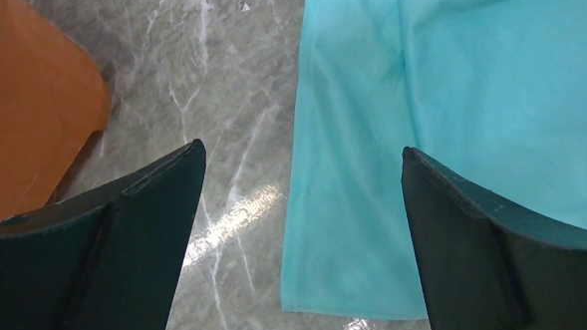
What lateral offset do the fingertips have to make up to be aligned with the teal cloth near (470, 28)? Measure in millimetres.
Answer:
Approximately 153 mm to the right.
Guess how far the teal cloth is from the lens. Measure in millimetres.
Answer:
Approximately 382 mm.
